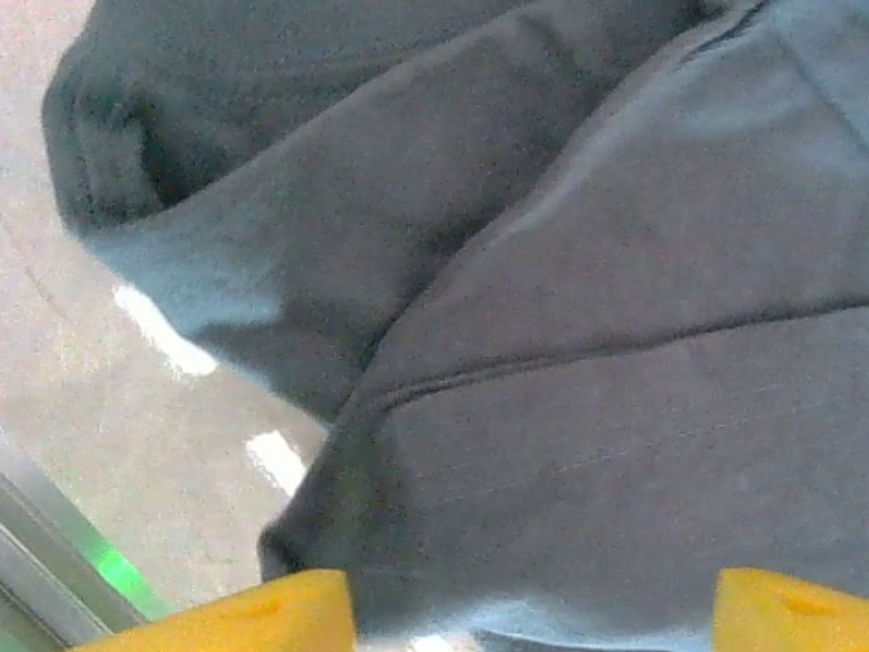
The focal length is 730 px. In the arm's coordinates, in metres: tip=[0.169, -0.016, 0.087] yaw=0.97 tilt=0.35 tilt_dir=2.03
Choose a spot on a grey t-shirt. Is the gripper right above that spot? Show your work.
Grey t-shirt: at (685, 316)
Going straight down, the gripper lands at: (484, 472)
Gap right in the image ≈ 0.045 m
Gap up in the image ≈ 0.027 m
Image right, in the arm's axes = (cos(yaw), sin(yaw)) = (cos(0.97), sin(0.97)) = (0.565, 0.825)
Image up, in the arm's axes = (-sin(yaw), cos(yaw)) = (-0.825, 0.565)
Move = gap right * image right + gap up * image up = 0.045 * (0.565, 0.825) + 0.027 * (-0.825, 0.565) = (0.003, 0.052) m
New position = tip + move = (0.169, -0.016) + (0.003, 0.052) = (0.172, 0.036) m
Length of the move = sqrt(0.003^2 + 0.052^2) = 0.052 m
Lined up (within 0.02 m)? 0.052 >= 0.02, so no
